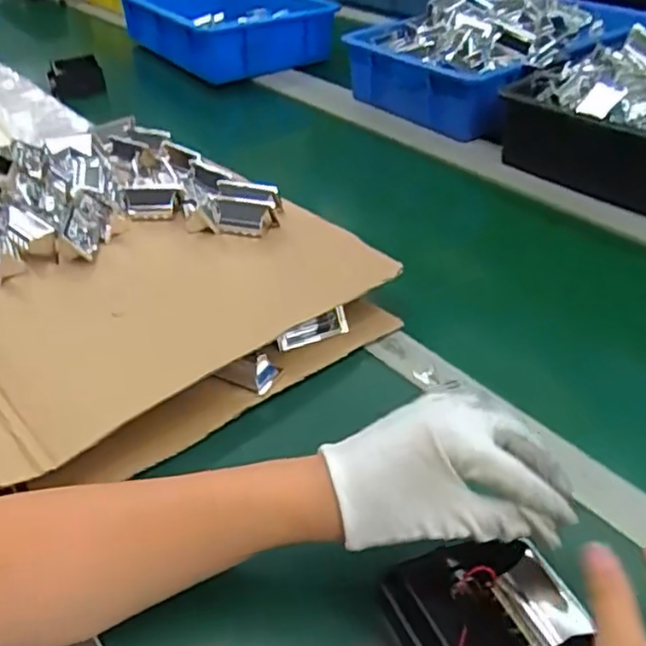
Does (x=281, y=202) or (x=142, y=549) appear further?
(x=281, y=202)

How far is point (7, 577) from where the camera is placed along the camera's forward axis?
13.66 inches

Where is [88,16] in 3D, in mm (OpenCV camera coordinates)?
(-598, -771, 1653)

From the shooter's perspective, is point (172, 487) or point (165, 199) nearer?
point (172, 487)

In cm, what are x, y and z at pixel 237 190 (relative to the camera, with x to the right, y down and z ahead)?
(-8.9, -13.2, 66.5)

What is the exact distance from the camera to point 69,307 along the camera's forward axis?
0.60m

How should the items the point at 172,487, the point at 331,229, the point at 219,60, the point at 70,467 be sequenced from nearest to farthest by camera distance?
the point at 172,487 < the point at 70,467 < the point at 331,229 < the point at 219,60

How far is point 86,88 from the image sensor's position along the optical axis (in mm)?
1154

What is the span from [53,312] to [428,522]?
416mm

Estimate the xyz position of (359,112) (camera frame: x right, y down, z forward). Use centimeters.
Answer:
(5.2, -32.9, 105.7)

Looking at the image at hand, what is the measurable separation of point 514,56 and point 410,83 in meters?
0.14

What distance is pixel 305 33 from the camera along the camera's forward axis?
1176 mm

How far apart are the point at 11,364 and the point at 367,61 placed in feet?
2.27

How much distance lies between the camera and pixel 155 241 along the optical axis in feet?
2.15

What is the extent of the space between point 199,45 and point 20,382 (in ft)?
2.60

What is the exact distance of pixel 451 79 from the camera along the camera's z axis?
89.2cm

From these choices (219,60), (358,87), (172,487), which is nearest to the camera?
(172,487)

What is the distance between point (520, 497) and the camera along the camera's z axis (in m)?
0.35

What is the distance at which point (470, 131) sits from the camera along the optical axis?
916 millimetres

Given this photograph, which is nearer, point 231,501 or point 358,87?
point 231,501

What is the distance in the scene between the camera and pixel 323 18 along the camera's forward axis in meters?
1.15

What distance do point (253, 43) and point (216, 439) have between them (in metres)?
0.88

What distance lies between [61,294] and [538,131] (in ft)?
1.92
